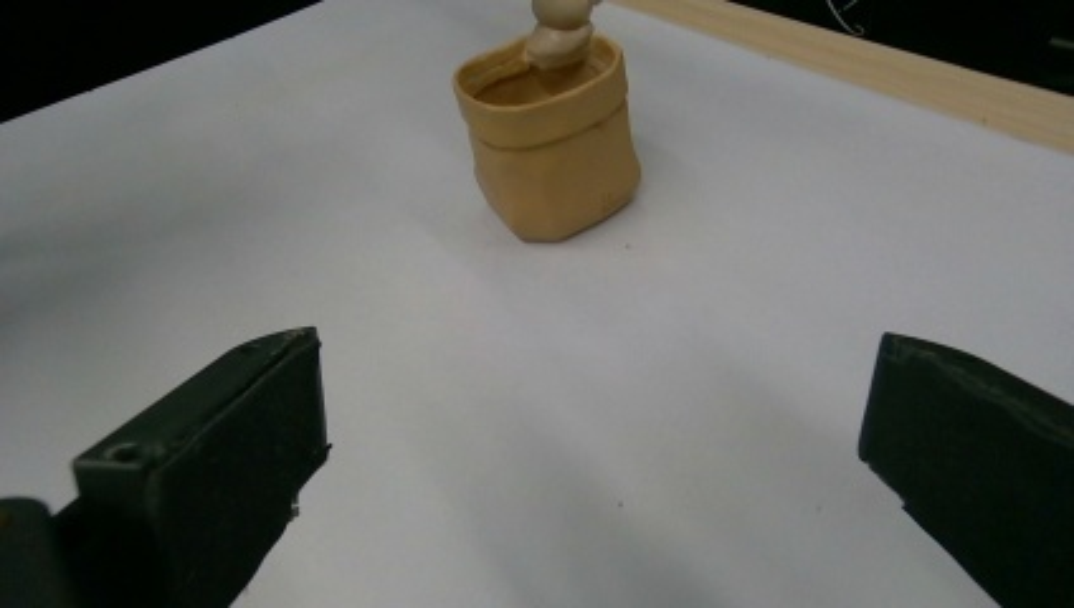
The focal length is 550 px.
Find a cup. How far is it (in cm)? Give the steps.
Location: (545, 135)
Edge pixels: (472, 150), (627, 125)
Size in pixels = sqrt((627 - 472)**2 + (150 - 125)**2) = 157 px
Actual size ~ 7.2 cm
Distance from the camera = focal length * actual size / size in pixels = 550 * 7.2 / 157 = 25.2 cm
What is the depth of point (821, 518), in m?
0.179
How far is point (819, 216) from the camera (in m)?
0.269
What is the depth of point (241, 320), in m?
0.277
